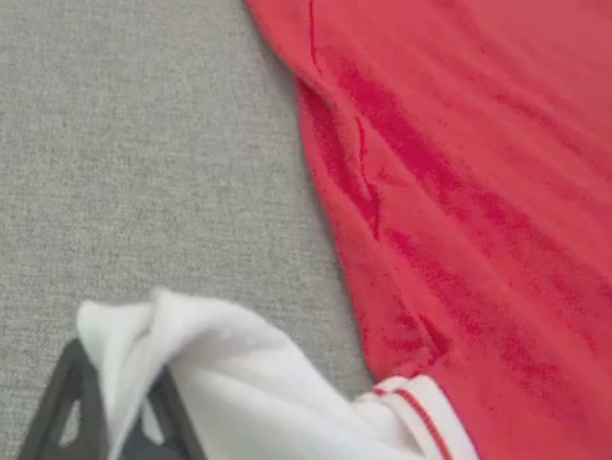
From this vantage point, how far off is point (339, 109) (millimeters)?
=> 234 millimeters
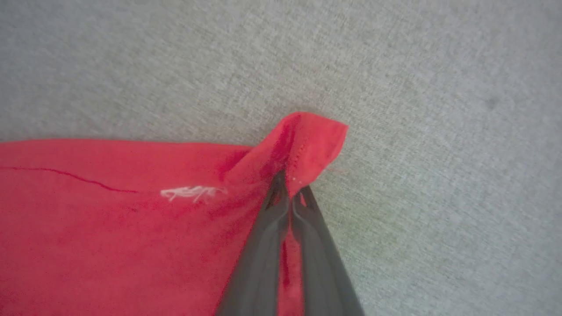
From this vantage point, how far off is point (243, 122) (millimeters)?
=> 102 millimeters
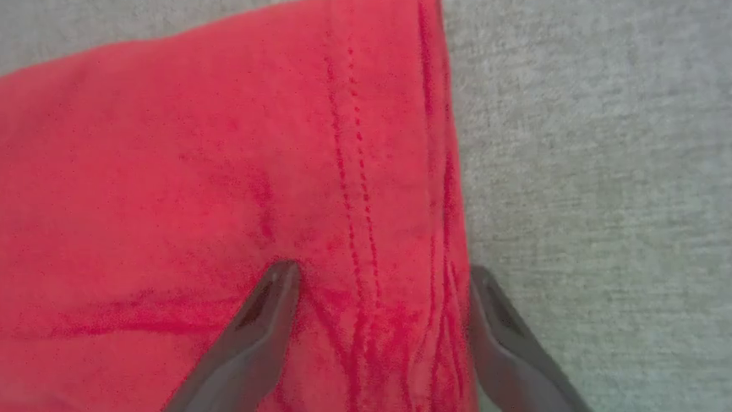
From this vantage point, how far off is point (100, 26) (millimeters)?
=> 123 millimeters
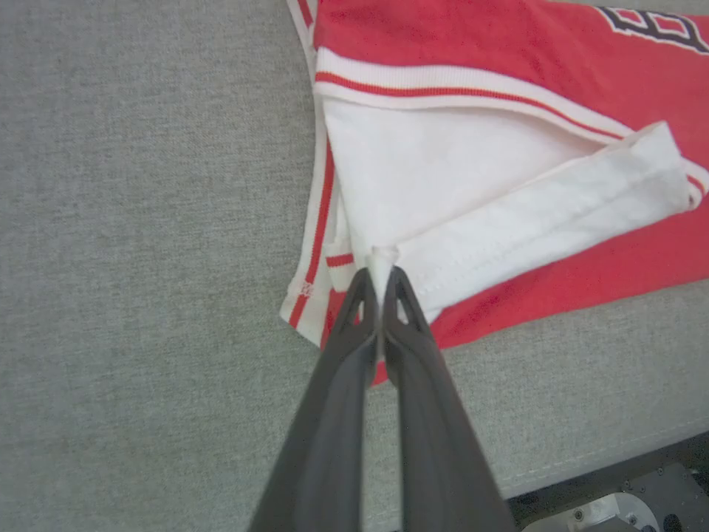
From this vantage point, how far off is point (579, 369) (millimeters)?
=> 156 millimeters
